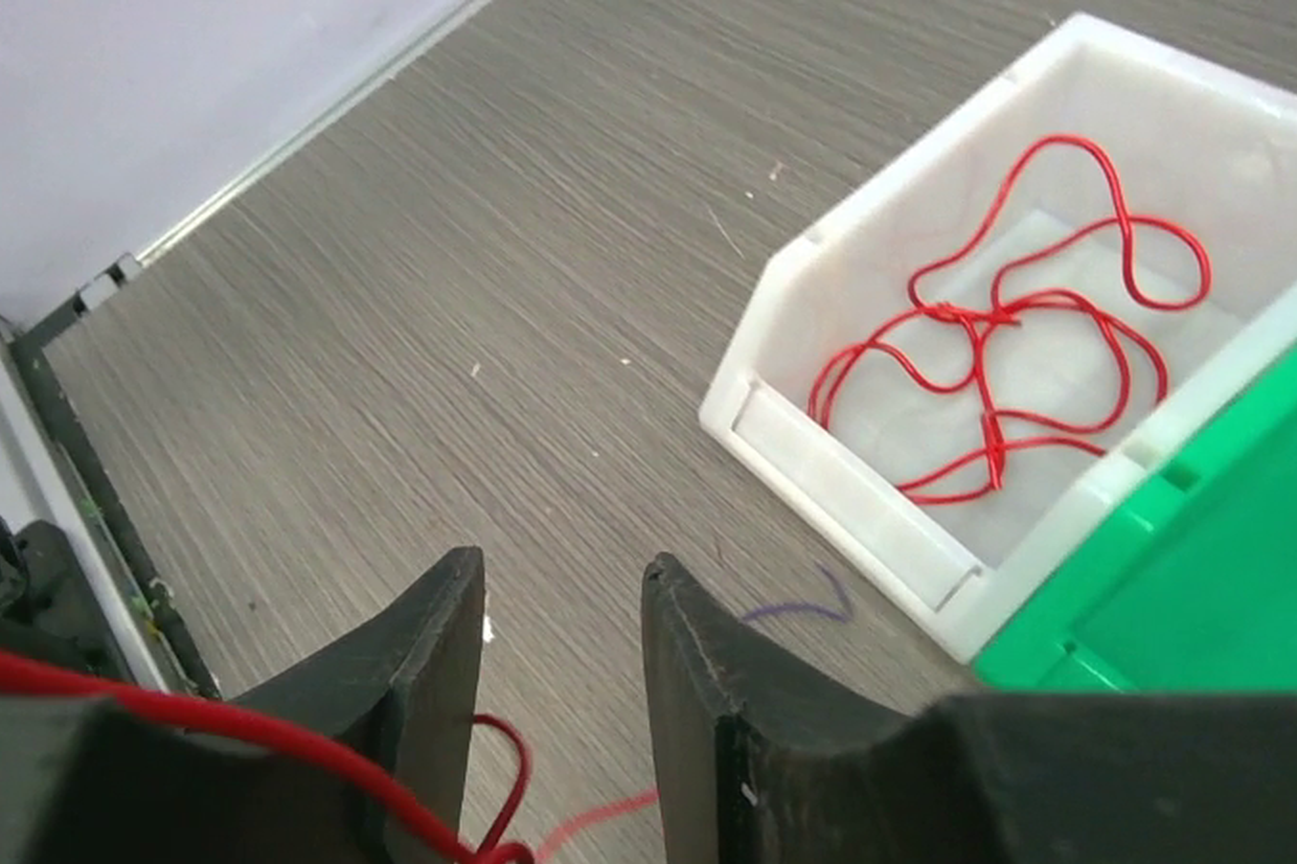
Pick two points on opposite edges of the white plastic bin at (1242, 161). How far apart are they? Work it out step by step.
Real size ≈ 18.5 cm
Edge pixels: (806, 519), (1262, 84)
Size in pixels = √((1262 − 806)² + (519 − 84)²) = 630 px
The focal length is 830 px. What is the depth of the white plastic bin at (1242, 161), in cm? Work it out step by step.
Depth = focal length × real size ÷ size in pixels = 830 × 18.5 ÷ 630 = 24.4 cm
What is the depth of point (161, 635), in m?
0.359
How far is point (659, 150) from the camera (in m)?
0.408
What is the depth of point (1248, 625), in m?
0.247
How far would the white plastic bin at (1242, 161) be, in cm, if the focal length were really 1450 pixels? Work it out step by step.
Depth = focal length × real size ÷ size in pixels = 1450 × 18.5 ÷ 630 = 42.6 cm
